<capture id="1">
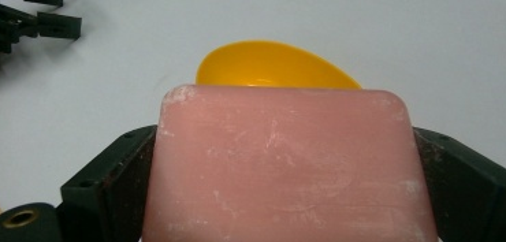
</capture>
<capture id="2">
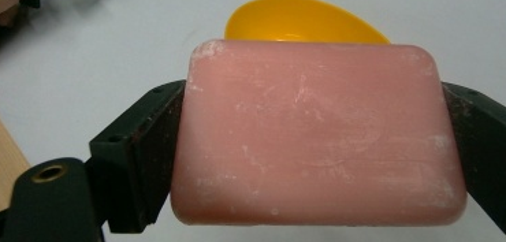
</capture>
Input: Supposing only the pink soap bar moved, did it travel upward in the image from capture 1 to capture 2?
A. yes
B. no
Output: A
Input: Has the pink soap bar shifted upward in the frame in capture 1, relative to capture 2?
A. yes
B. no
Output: B
